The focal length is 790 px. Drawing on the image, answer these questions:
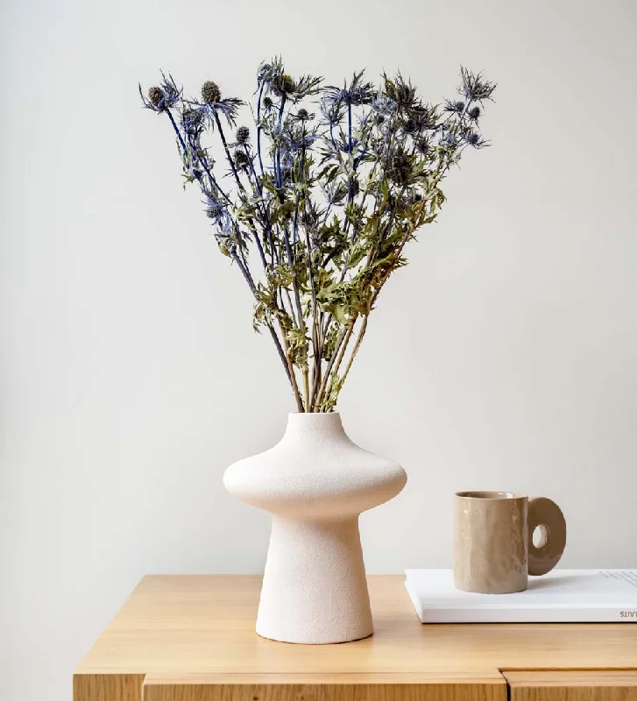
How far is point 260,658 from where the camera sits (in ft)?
2.69

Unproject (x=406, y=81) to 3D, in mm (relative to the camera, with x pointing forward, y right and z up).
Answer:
(1265, 142, 432)

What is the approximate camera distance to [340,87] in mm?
1267

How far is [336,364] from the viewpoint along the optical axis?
101cm

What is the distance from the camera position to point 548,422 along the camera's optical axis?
1287 mm

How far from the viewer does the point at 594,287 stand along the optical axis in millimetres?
1298

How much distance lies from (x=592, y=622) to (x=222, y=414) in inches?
24.5

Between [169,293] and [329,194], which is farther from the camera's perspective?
[169,293]

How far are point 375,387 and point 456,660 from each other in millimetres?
533

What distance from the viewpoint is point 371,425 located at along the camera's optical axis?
1275mm

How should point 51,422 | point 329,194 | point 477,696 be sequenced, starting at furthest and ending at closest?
1. point 51,422
2. point 329,194
3. point 477,696

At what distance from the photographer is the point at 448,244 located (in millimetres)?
1289

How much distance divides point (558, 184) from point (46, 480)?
3.15 feet

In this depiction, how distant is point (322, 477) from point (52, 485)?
1.98ft

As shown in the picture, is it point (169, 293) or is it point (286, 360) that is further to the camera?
point (169, 293)

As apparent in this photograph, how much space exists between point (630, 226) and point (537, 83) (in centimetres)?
28

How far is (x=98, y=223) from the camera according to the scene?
128cm

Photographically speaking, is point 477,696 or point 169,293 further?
point 169,293

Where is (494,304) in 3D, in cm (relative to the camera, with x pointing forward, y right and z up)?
(129, 29, 8)

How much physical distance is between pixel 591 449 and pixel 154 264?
773 mm

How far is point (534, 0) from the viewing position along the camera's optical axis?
1.30 m

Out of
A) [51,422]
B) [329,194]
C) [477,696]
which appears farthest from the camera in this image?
[51,422]

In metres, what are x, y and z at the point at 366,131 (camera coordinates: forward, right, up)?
(0.86, 0.05, 0.24)
